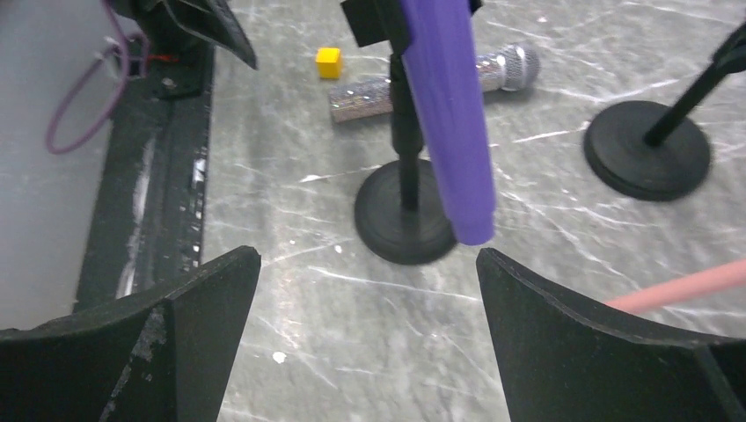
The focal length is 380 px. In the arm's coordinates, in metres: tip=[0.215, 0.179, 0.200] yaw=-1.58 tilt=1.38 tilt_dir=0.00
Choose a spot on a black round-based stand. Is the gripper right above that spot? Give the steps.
Black round-based stand: pixel (405, 233)
Going straight down, the gripper lands at: (390, 343)
Offset right in the image ≈ 0.015 m
Offset up in the image ≈ 0.094 m
Image right, in the arm's axes = (cos(yaw), sin(yaw)) = (cos(-1.58), sin(-1.58)) = (-0.009, -1.000)
Image up, in the arm's axes = (-sin(yaw), cos(yaw)) = (1.000, -0.009)
Move = offset right × image right + offset up × image up = 0.015 × (-0.009, -1.000) + 0.094 × (1.000, -0.009) = (0.094, -0.016) m
New position = tip + move = (0.215, 0.179) + (0.094, -0.016) = (0.309, 0.163) m
Length of the move = √(0.094² + (-0.016)²) = 0.095 m
Lined up (within 0.02 m)? 0.095 ≥ 0.02, so no
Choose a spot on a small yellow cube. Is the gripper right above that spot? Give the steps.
Small yellow cube: pixel (330, 54)
Going straight down, the gripper lands at: (390, 343)
Offset right in the image ≈ -0.066 m
Offset up in the image ≈ 0.325 m
Image right, in the arm's axes = (cos(yaw), sin(yaw)) = (cos(-1.58), sin(-1.58)) = (-0.009, -1.000)
Image up, in the arm's axes = (-sin(yaw), cos(yaw)) = (1.000, -0.009)
Move = offset right × image right + offset up × image up = -0.066 × (-0.009, -1.000) + 0.325 × (1.000, -0.009) = (0.326, 0.063) m
New position = tip + move = (0.215, 0.179) + (0.326, 0.063) = (0.541, 0.242) m
Length of the move = √(0.326² + 0.063²) = 0.332 m
Lined up (within 0.02 m)? 0.332 ≥ 0.02, so no
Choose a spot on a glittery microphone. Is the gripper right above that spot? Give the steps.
Glittery microphone: pixel (508, 68)
Going straight down, the gripper lands at: (390, 343)
Offset right in the image ≈ 0.131 m
Offset up in the image ≈ 0.269 m
Image right, in the arm's axes = (cos(yaw), sin(yaw)) = (cos(-1.58), sin(-1.58)) = (-0.009, -1.000)
Image up, in the arm's axes = (-sin(yaw), cos(yaw)) = (1.000, -0.009)
Move = offset right × image right + offset up × image up = 0.131 × (-0.009, -1.000) + 0.269 × (1.000, -0.009) = (0.268, -0.133) m
New position = tip + move = (0.215, 0.179) + (0.268, -0.133) = (0.483, 0.046) m
Length of the move = √(0.268² + (-0.133)²) = 0.299 m
Lined up (within 0.02 m)? 0.299 ≥ 0.02, so no
